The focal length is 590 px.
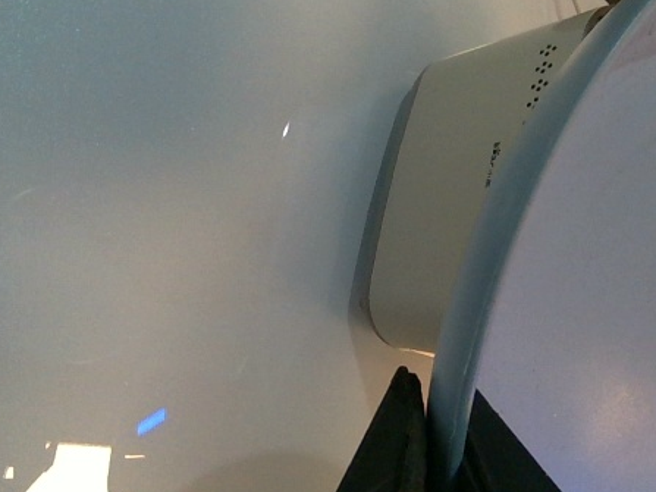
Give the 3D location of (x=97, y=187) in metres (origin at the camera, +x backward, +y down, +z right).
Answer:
(-0.356, -0.034, -0.135)

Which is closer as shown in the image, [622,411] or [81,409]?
[622,411]

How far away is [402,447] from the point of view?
76 millimetres

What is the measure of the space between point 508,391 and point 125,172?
30.5cm

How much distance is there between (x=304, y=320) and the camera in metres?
0.429

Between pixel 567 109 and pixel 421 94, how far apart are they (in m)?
0.384

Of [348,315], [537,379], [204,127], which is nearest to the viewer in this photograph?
[537,379]

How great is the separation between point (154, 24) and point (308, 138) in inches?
4.95

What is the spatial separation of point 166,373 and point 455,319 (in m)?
0.319

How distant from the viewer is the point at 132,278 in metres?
0.365

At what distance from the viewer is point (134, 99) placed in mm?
368

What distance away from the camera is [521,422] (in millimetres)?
117

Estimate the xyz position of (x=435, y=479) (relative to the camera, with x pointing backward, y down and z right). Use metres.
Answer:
(-0.085, 0.035, 0.016)

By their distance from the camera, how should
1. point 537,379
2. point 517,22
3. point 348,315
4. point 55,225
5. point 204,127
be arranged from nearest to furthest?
point 537,379
point 55,225
point 204,127
point 348,315
point 517,22

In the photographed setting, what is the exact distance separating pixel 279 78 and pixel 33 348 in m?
0.236

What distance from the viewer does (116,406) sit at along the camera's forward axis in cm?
35.7

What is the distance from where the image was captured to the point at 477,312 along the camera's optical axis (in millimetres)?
84

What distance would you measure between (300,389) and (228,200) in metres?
0.145

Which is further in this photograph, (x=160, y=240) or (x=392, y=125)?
(x=392, y=125)

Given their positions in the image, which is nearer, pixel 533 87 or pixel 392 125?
pixel 533 87

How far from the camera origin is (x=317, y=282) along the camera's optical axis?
43.6 cm

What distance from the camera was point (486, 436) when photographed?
78 millimetres

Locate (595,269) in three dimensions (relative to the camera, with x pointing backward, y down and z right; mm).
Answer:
(-122, 5, 58)
